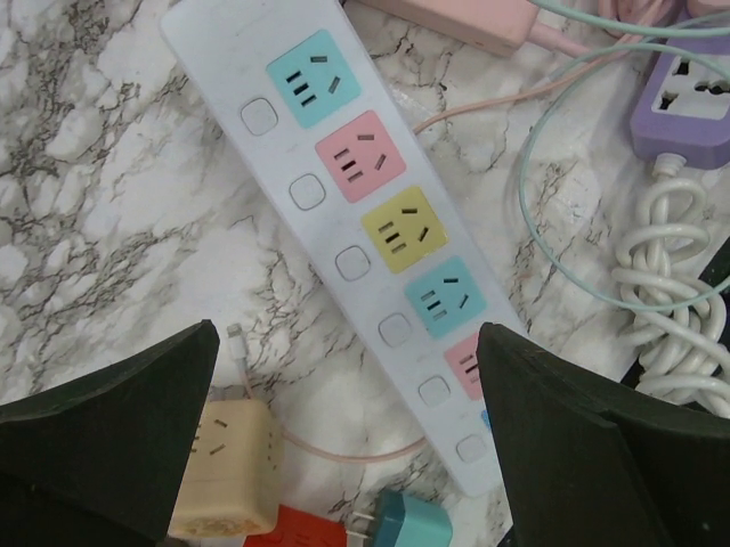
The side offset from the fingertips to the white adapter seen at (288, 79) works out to 31 millimeters to the left.
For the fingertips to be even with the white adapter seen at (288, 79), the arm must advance 126 millimeters.
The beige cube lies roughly 119 millimeters from the fingertips.
